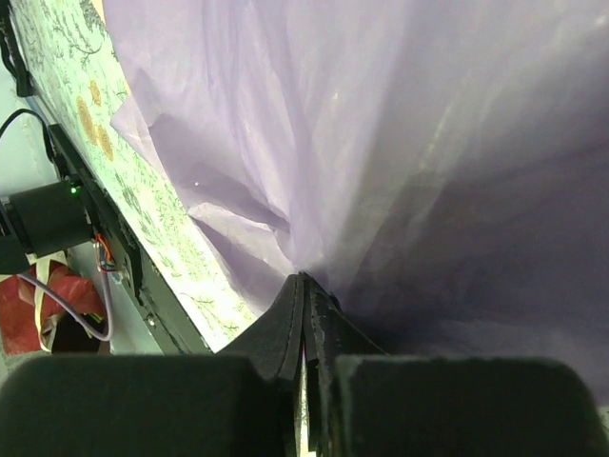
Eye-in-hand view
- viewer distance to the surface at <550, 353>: 9 cm
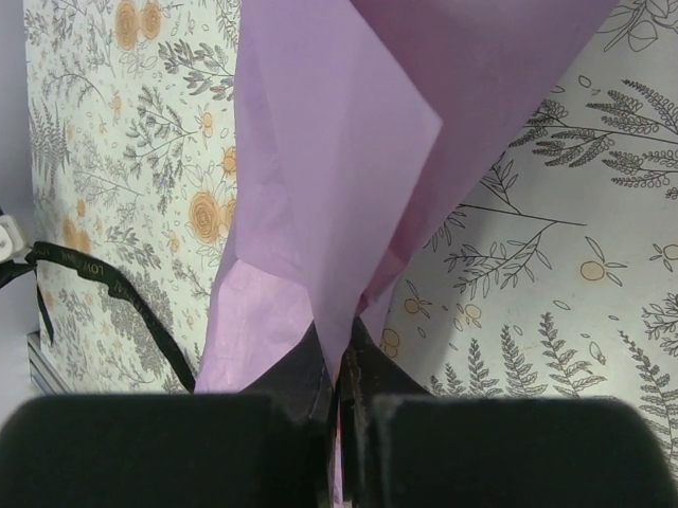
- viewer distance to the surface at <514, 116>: 18 cm
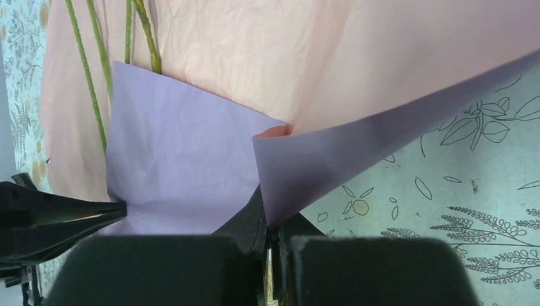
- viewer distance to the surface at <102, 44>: 32 cm
